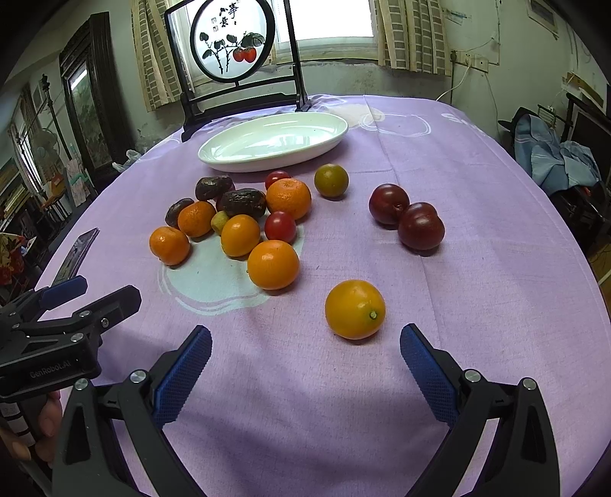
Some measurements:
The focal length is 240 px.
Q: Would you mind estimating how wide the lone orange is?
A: Approximately 3.7 cm.
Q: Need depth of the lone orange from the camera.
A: Approximately 12.8 cm.
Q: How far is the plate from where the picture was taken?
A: Approximately 39.2 cm.
